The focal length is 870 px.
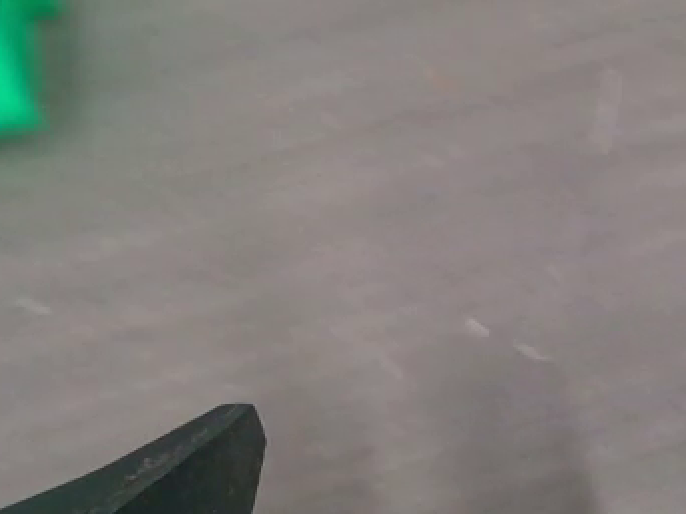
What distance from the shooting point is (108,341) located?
0.842 feet

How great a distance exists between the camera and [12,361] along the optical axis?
259 mm

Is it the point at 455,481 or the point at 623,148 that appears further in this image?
the point at 623,148

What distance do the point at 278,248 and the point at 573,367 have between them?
0.09m

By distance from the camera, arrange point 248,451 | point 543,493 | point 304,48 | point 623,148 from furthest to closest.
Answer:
1. point 304,48
2. point 623,148
3. point 543,493
4. point 248,451

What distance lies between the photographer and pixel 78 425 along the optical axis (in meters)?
0.25

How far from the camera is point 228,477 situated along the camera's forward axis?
14.0 centimetres

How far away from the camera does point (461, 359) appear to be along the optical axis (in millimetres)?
238

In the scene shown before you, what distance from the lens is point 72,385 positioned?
0.25m

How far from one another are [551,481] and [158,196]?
141 millimetres

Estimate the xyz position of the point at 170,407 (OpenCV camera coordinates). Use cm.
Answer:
(-4.6, 4.2, 24.7)

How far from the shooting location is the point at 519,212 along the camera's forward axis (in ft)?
0.82

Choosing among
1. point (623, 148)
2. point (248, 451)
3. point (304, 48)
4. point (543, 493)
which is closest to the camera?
point (248, 451)

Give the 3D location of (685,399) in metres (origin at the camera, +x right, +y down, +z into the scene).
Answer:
(0.094, 0.039, 0.223)

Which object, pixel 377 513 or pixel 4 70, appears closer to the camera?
pixel 377 513

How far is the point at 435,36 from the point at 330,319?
0.10 meters

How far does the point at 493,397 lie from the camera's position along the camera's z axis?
9.16 inches

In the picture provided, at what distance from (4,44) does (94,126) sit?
0.03 metres

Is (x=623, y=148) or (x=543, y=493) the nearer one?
(x=543, y=493)

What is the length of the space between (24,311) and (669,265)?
183 millimetres

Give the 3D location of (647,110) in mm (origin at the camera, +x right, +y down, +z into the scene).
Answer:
(93, -45, 256)

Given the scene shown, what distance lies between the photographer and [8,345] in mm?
261
